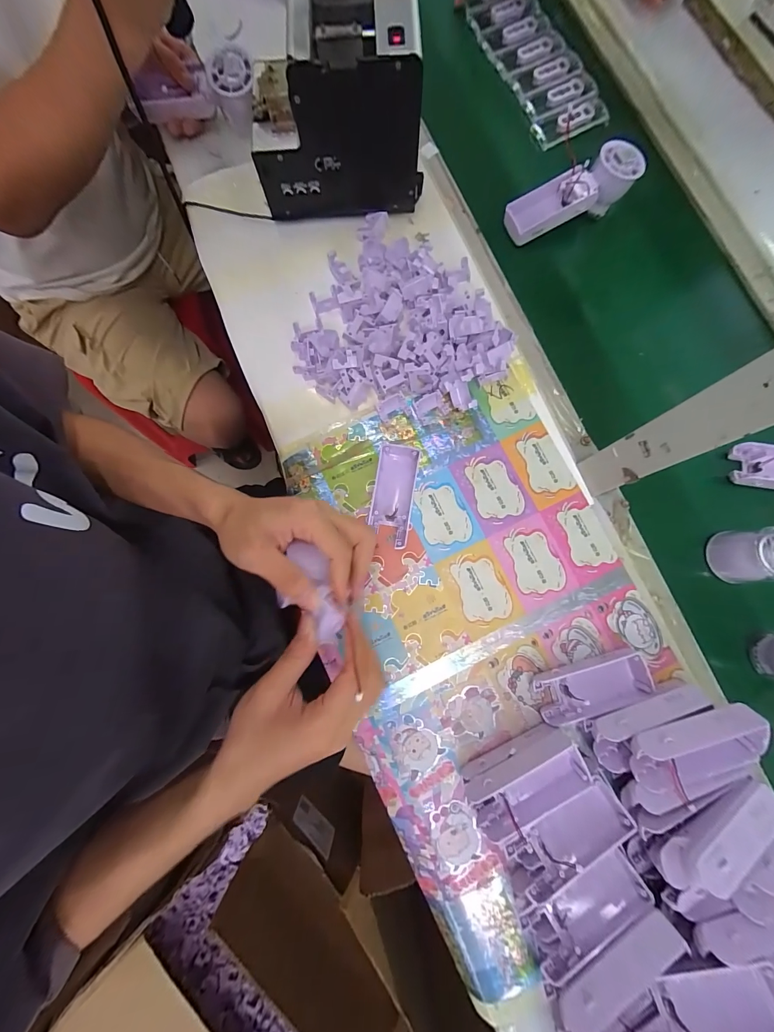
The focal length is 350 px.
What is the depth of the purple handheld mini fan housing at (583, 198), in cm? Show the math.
Endpoints: (509, 237), (643, 155)
Actual span ≈ 20.6 cm
Span in the image = √((643 - 509)² + (237 - 155)²) = 157 px
Distance from the camera = focal length × actual span / span in the image = 350 × 20.6 / 157 = 45.9 cm
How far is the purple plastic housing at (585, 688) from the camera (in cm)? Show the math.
Endpoints: (539, 706), (649, 672)
Actual span ≈ 11.7 cm
Span in the image = √((649 - 539)² + (706 - 672)²) = 115 px
Distance from the camera = focal length × actual span / span in the image = 350 × 11.7 / 115 = 35.6 cm
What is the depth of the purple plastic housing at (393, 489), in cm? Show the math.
Endpoints: (411, 446), (395, 548)
Actual span ≈ 11.2 cm
Span in the image = √((411 - 395)² + (548 - 446)²) = 103 px
Distance from the camera = focal length × actual span / span in the image = 350 × 11.2 / 103 = 38.1 cm
